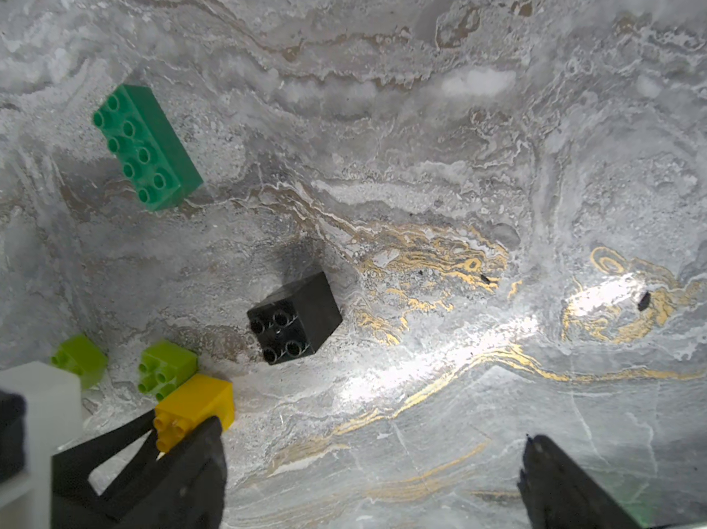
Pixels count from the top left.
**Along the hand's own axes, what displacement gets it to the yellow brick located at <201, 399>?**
12.1 cm left, 10.6 cm down and 11.5 cm forward

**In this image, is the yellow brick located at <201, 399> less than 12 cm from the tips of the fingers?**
no

